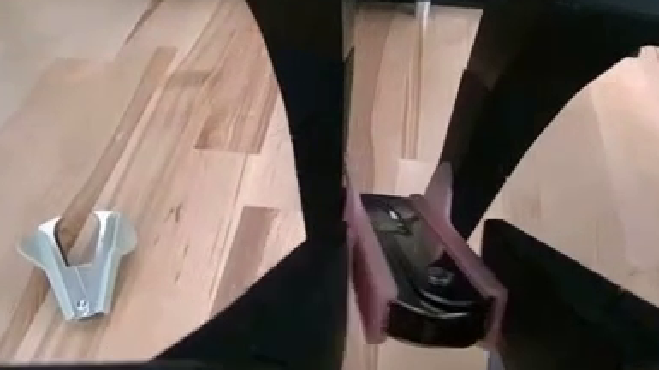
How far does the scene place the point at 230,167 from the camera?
354 mm

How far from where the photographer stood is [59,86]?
40.5cm

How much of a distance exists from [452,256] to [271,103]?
0.982ft

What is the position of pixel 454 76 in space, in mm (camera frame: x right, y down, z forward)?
(92, -80, 398)

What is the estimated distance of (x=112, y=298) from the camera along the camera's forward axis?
303mm

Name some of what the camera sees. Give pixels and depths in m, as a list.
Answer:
- maroon grips (368, 264): 0.100 m
- silver stapler remover (81, 286): 0.293 m

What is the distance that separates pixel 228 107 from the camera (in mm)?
387

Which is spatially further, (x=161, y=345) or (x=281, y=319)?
(x=161, y=345)

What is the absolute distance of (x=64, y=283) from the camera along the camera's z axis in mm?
291

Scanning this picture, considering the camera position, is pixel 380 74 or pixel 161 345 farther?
pixel 380 74

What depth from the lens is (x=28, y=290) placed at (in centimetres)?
30.8

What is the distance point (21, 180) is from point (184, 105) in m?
0.109

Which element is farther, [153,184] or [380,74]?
[380,74]

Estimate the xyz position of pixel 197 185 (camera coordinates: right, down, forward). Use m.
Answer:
(-0.080, 0.000, 0.346)

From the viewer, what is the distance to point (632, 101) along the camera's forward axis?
0.376 m

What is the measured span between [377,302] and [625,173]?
0.307 m

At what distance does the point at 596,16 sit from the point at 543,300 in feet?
0.169

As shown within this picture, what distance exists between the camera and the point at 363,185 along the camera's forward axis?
34.1 cm
